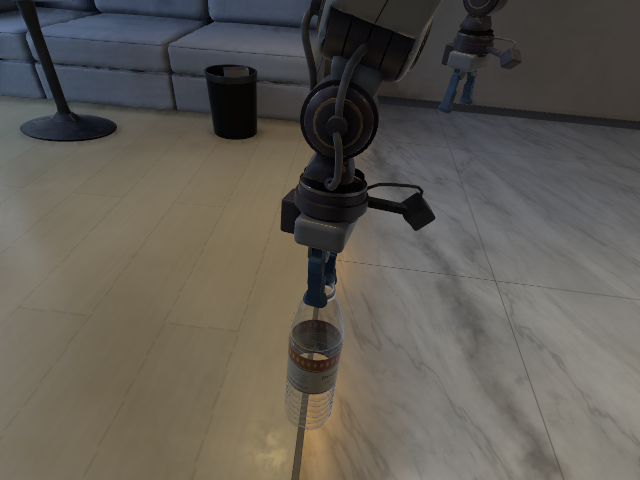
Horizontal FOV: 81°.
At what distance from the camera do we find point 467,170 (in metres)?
2.114

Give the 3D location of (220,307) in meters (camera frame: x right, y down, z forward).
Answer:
(-0.271, 0.184, 1.027)

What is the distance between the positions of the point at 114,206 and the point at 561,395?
1557 mm

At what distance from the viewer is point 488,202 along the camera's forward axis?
184.9 centimetres

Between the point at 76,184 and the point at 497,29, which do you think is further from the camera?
the point at 497,29

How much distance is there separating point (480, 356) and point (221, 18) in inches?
97.17

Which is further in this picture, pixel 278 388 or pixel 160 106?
pixel 160 106

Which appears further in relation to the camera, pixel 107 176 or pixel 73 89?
pixel 73 89

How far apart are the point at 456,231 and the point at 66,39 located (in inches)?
85.57

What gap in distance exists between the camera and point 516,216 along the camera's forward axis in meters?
1.763

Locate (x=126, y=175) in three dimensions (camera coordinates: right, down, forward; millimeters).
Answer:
(-798, -266, 1555)

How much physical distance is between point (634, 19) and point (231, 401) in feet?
10.717

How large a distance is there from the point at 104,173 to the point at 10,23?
4.287 ft

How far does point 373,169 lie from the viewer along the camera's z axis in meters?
2.056

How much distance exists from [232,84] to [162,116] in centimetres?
59.4

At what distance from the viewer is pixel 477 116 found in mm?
2845

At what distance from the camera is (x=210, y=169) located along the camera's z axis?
163.7 centimetres

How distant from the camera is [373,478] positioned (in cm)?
85.2

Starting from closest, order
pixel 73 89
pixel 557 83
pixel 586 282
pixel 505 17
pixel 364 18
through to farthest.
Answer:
pixel 364 18
pixel 586 282
pixel 73 89
pixel 505 17
pixel 557 83

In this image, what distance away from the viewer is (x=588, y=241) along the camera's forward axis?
1.637 metres

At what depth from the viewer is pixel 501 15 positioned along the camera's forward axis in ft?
8.238

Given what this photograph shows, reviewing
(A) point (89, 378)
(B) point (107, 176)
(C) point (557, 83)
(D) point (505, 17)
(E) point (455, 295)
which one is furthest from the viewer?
(C) point (557, 83)

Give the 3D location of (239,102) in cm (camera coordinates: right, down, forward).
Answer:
(-38.0, -64.9, 178.1)
